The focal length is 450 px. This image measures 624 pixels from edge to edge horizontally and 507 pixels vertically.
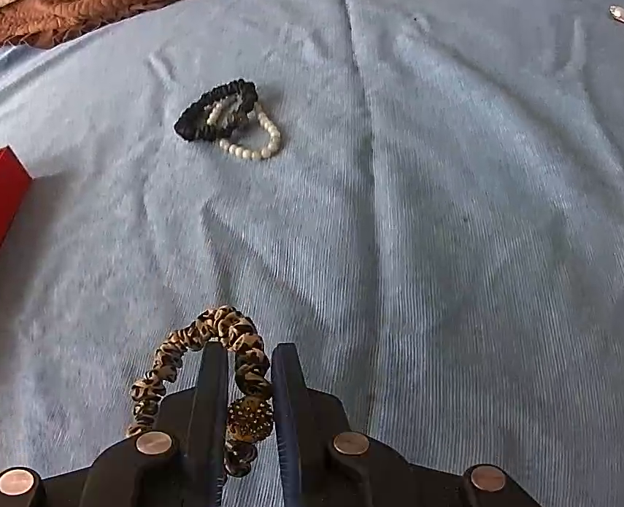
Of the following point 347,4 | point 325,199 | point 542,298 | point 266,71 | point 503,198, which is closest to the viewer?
point 542,298

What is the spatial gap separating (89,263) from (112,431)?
104mm

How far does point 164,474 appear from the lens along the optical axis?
0.070 m

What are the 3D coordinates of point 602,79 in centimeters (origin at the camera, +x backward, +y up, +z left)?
(-23.5, 11.0, -19.7)

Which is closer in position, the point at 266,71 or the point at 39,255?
the point at 39,255

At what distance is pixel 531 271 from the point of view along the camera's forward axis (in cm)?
17.4

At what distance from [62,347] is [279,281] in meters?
0.113

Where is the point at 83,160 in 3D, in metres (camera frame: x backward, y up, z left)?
(-0.292, 0.068, 0.166)

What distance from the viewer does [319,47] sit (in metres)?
0.316

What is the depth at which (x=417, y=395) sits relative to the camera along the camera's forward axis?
0.154 m

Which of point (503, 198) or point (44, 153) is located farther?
point (44, 153)

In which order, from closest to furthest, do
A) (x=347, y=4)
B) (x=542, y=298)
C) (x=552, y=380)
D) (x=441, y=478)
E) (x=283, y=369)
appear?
(x=441, y=478), (x=283, y=369), (x=552, y=380), (x=542, y=298), (x=347, y=4)

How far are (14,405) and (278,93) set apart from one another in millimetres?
251

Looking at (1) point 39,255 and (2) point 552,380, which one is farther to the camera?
(1) point 39,255

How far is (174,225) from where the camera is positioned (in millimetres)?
233

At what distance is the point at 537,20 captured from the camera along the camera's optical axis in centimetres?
28.8

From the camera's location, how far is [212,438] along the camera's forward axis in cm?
8.0

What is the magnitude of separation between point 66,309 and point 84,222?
2.55 inches

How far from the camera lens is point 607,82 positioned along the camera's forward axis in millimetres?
232

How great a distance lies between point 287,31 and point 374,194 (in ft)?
0.674

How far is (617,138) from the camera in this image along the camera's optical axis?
20.4cm

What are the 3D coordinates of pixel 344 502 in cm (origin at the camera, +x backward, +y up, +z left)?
(-6.8, -4.2, -0.7)

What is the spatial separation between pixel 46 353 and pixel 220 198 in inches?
4.89
